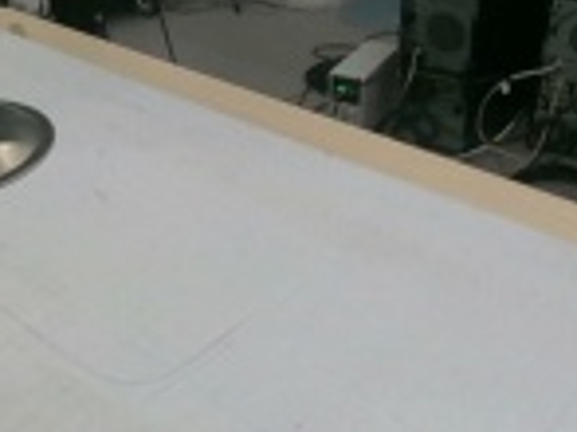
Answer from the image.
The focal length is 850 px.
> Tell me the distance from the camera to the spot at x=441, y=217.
1.5 feet
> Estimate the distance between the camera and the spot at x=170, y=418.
1.1 feet
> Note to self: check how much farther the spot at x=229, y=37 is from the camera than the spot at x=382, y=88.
1.9 feet
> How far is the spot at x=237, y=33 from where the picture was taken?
8.2 feet
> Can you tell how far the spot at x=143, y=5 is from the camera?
8.8 feet
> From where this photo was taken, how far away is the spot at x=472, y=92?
5.9 feet
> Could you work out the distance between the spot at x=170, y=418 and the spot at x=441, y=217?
0.6 feet
